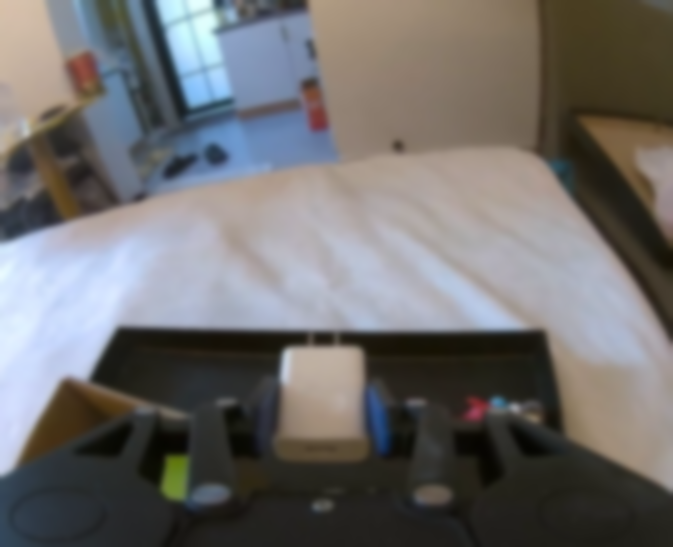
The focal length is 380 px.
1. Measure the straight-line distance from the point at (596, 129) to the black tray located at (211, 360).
66.6 centimeters
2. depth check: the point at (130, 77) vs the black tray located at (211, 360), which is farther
the point at (130, 77)
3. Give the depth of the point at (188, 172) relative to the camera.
198.2 centimeters
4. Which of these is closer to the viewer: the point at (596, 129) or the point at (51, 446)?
the point at (51, 446)
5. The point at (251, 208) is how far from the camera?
56.8 centimeters
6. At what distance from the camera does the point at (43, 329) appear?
43.6 centimeters
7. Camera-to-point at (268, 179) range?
63.6 centimeters
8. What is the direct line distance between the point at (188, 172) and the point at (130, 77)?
142.5 centimeters
